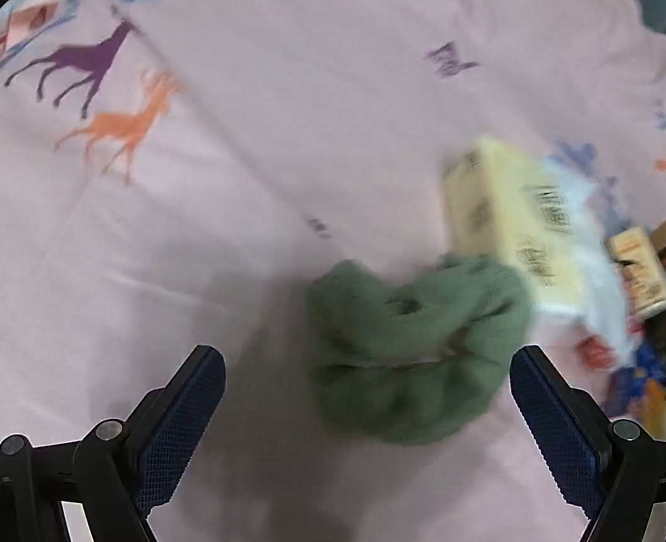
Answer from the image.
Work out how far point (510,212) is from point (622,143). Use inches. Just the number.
18.3
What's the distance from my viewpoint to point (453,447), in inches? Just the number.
6.6
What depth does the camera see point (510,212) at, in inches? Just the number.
7.5
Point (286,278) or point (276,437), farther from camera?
point (286,278)
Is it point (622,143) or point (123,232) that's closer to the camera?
point (123,232)
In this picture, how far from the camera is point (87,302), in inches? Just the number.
5.7
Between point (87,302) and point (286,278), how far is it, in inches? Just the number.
3.7
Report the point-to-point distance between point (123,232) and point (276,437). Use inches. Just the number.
4.5
